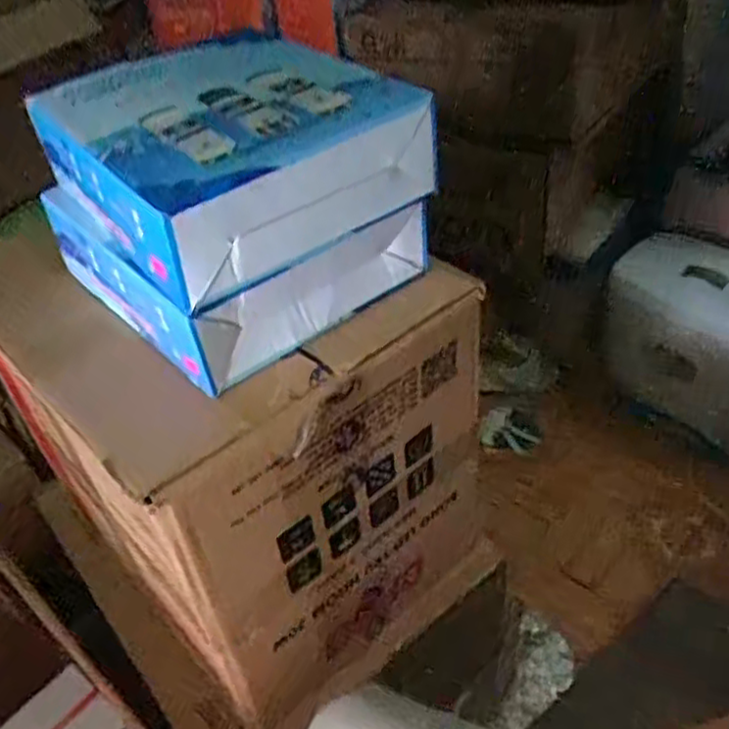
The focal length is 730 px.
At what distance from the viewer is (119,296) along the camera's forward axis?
60.9cm

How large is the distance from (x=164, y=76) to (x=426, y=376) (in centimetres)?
33.6

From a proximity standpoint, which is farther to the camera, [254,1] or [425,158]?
[254,1]

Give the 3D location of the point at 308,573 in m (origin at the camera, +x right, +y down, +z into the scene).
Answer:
(-0.049, 0.183, 0.642)

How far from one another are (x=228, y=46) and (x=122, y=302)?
0.246 meters

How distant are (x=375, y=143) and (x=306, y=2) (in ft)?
3.176

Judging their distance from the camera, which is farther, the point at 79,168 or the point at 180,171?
the point at 79,168

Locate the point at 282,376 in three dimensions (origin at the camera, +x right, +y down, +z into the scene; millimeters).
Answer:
(-61, 9, 551)

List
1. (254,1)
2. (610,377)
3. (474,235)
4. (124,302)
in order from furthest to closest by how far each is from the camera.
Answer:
(254,1) > (610,377) > (474,235) > (124,302)

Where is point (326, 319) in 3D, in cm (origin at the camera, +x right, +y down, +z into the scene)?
(-3.0, -3.6, 58.5)

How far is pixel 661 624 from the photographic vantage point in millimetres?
913

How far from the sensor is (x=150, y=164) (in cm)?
50.3

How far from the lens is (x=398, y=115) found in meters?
0.513

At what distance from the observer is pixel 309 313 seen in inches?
22.57

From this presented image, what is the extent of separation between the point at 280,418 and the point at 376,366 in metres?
0.088

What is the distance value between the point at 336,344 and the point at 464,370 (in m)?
0.143

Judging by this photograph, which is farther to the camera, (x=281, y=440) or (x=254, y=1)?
(x=254, y=1)

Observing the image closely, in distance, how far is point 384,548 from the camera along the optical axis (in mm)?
710

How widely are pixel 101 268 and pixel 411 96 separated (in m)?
0.289

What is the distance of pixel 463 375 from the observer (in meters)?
0.665

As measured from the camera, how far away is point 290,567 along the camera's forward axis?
61.8cm

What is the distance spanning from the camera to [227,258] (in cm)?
49.4

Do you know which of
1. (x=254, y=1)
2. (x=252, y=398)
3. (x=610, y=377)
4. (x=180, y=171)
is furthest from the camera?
(x=254, y=1)
